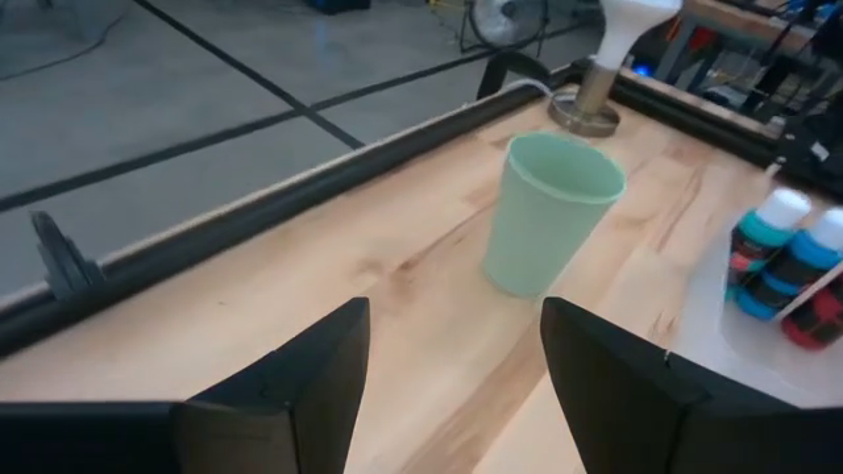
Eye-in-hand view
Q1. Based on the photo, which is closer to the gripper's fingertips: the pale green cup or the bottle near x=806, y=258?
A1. The pale green cup.

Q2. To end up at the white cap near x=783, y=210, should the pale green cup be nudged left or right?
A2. Right.

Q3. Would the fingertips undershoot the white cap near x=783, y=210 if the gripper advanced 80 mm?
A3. Yes.

